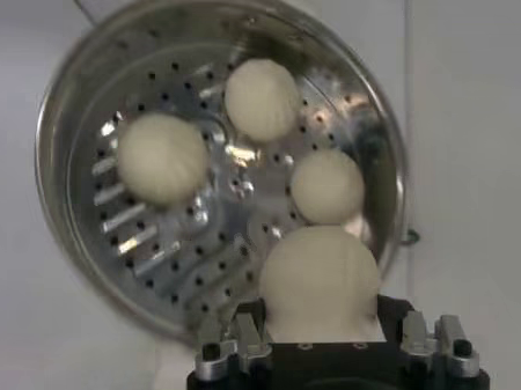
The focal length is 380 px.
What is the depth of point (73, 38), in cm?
47.6
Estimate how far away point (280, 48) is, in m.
0.373
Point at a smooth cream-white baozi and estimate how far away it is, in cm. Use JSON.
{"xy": [162, 154], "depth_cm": 30.8}
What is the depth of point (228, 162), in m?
0.368
